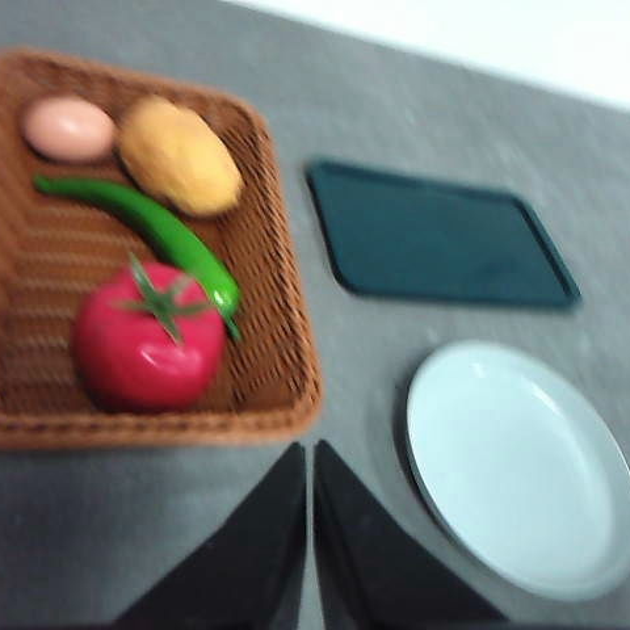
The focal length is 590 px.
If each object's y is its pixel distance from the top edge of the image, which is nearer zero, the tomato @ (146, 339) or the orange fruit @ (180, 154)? the orange fruit
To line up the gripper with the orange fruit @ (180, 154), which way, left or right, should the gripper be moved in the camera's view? left
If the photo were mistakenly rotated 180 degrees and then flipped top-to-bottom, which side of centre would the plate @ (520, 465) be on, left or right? left
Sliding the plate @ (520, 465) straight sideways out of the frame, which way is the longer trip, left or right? left
